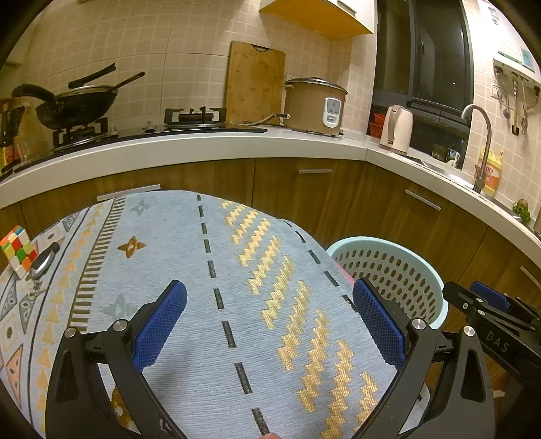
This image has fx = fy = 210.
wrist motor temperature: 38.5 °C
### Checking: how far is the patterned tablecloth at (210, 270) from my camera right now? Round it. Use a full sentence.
Judging by eye, the patterned tablecloth at (210, 270) is 21 cm from the camera.

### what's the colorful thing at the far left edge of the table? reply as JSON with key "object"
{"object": "puzzle cube"}

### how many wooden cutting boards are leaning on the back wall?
just one

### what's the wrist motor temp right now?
38.5 °C

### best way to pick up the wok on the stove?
by its handle, keeping it level

